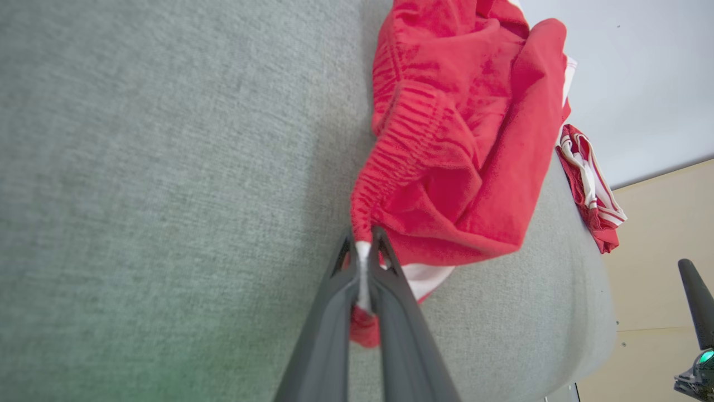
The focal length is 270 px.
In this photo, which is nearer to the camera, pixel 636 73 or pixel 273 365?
pixel 273 365

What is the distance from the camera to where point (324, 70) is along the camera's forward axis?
0.13m

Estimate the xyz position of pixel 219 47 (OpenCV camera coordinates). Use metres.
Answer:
(-0.048, -0.052, 0.097)

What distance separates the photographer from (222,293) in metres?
0.08

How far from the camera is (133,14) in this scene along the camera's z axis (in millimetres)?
81

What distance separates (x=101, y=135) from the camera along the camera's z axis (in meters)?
0.07

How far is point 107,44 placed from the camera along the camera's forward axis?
7.6 centimetres

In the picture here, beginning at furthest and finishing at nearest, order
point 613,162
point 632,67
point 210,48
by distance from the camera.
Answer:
point 613,162, point 632,67, point 210,48

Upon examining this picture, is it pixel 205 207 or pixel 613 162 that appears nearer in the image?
pixel 205 207

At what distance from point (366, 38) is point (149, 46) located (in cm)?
10.5

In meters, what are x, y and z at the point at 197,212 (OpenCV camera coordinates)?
(-0.047, 0.006, 0.082)

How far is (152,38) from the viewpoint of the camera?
0.08 m

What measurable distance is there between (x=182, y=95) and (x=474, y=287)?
0.603ft

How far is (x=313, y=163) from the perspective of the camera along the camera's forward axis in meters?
0.11

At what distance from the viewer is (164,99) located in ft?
0.27

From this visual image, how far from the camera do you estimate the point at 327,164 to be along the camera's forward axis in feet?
0.38

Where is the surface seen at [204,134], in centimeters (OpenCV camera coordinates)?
(-4.9, -1.9, 8.8)

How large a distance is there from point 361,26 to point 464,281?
162 millimetres

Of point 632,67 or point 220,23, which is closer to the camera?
point 220,23

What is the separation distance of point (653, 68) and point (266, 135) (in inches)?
42.81

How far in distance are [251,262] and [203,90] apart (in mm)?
59

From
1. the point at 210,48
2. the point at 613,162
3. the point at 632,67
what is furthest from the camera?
the point at 613,162

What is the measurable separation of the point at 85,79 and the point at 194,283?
2.49 inches
